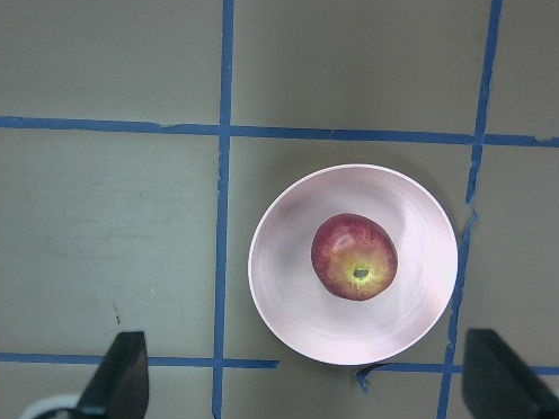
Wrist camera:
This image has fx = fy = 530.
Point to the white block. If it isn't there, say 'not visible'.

not visible

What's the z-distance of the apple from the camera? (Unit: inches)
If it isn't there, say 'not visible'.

About 17.3 in from the camera.

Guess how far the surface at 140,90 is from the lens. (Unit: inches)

Approximately 18.7 in.

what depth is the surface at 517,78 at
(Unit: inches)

Looks like 19.2 in.

